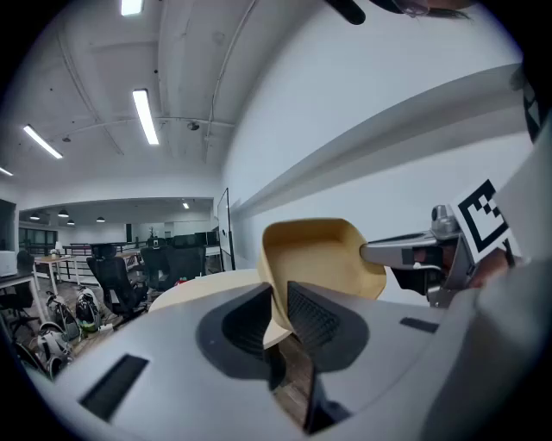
Query: Looking at this photo, is the container at pixel (321, 256) farther from the camera than the surface at (236, 157)?
Result: No.
Query: Looking at this photo, is the surface at (261, 155) farther from the camera than the surface at (245, 102)?
Result: No.
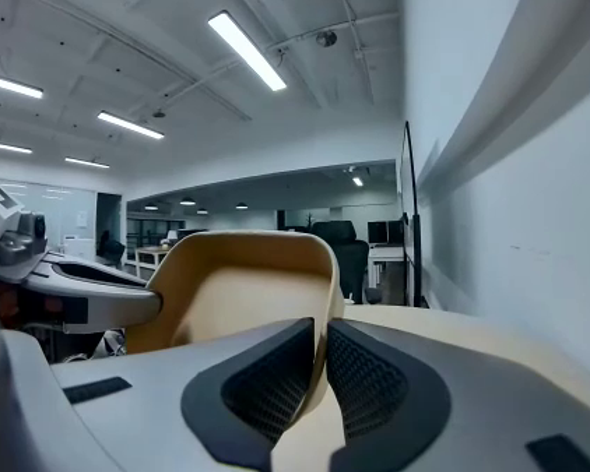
Query: Looking at this photo, is the surface at (372, 18) farther from the camera than the container at pixel (239, 285)?
Result: Yes.
Query: Looking at this photo, is the surface at (168, 87) farther from the camera than the surface at (189, 259)?
Result: Yes.
